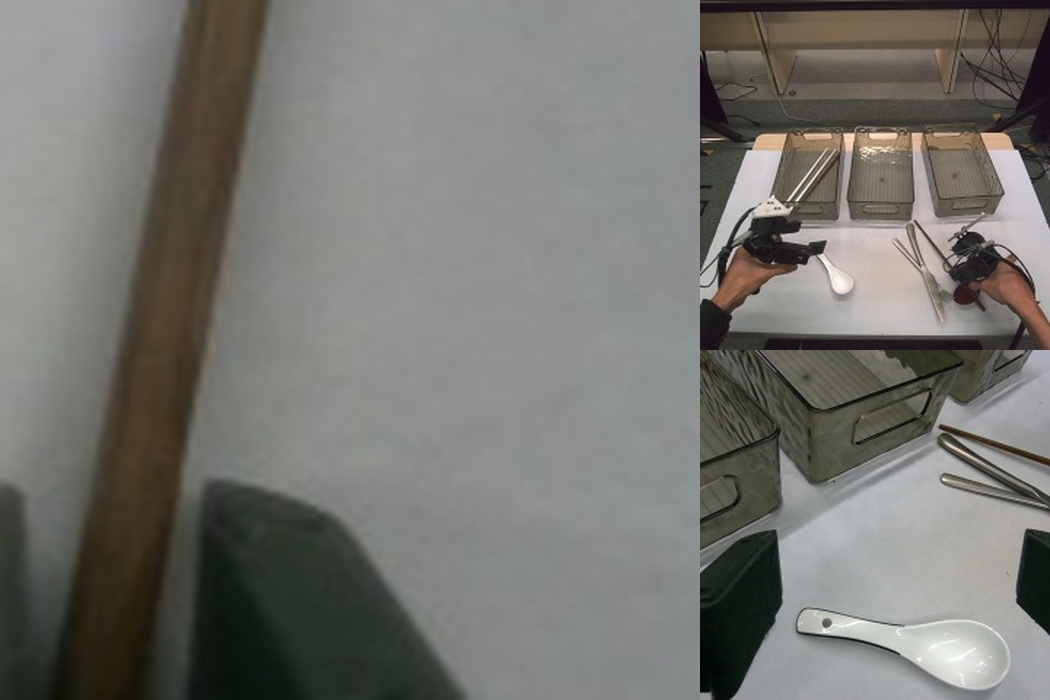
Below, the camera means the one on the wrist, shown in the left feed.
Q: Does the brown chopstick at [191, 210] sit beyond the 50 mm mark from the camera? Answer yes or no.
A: Yes.
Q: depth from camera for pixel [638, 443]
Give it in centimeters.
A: The depth is 11.7 cm.
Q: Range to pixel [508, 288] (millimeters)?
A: Around 117 mm.
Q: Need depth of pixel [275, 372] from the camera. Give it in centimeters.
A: Estimated at 11.4 cm.
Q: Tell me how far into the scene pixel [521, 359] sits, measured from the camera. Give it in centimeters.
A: That's 11.7 cm.
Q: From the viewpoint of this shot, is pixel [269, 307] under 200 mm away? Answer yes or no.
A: Yes.
